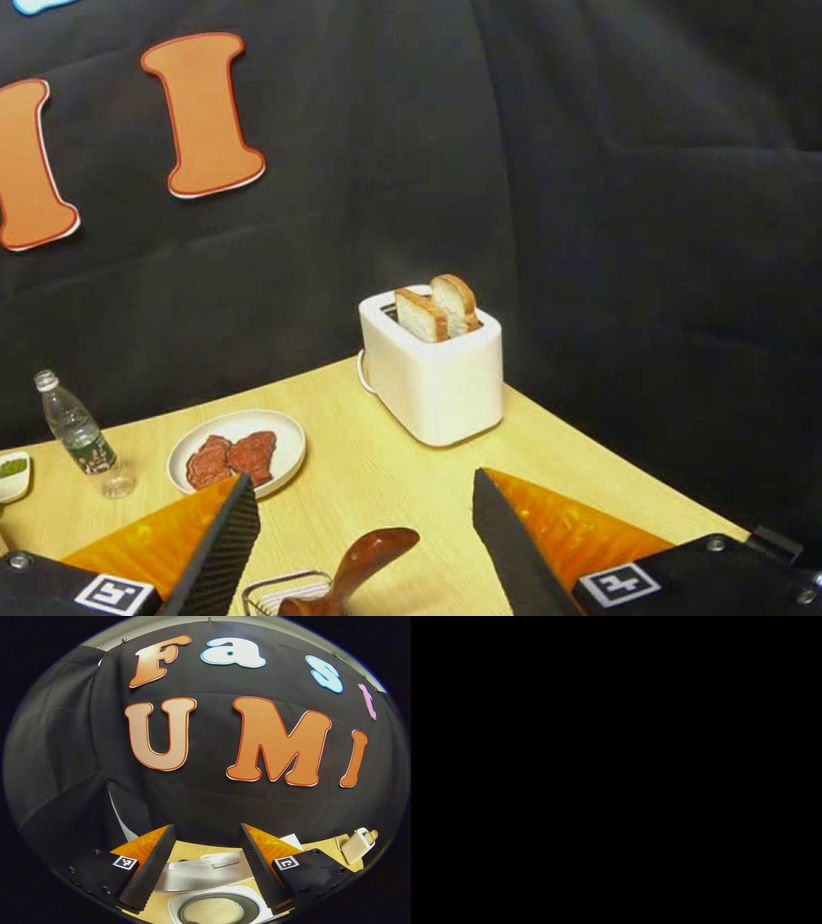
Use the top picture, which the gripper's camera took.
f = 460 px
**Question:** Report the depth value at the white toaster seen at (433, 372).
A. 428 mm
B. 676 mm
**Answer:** A. 428 mm

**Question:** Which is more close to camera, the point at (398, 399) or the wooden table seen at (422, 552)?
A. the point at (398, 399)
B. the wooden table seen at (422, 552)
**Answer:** B. the wooden table seen at (422, 552)

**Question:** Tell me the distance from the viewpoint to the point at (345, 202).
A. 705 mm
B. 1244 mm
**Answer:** A. 705 mm

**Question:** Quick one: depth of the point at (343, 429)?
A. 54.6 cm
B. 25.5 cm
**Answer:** A. 54.6 cm

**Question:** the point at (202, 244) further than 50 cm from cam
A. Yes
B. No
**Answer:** A. Yes

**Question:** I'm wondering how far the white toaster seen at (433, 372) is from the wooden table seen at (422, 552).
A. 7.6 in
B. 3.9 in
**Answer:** A. 7.6 in

